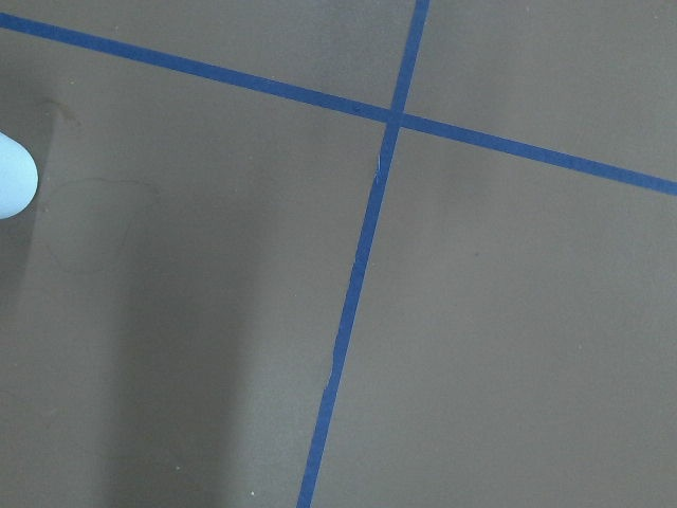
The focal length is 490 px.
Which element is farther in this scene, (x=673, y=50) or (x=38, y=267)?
(x=673, y=50)

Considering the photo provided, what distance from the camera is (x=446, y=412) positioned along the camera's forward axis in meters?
0.369

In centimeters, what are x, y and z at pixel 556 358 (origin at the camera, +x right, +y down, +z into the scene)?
(16.7, 8.1, 37.4)

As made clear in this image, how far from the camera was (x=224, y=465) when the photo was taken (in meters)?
0.358

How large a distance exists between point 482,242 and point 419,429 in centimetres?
14.8

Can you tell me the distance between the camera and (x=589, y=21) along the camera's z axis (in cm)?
37.2

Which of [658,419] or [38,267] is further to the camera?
[658,419]

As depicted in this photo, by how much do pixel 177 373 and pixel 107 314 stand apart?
2.56 inches

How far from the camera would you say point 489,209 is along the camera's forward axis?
0.369 metres

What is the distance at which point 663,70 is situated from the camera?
0.377 m

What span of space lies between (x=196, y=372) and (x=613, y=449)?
325 millimetres

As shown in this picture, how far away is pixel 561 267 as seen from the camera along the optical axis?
14.70 inches

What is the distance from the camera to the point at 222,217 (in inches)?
13.95

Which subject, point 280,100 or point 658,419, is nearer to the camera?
point 280,100

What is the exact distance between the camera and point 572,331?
37.5 centimetres

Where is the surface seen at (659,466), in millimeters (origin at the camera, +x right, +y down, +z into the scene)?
(253, 169, 382)

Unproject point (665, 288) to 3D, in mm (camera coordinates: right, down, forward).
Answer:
(255, 28, 380)

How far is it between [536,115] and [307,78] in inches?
6.90

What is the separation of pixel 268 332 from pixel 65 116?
0.692ft

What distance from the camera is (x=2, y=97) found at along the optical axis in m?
0.342

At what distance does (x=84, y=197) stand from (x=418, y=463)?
31.3 centimetres
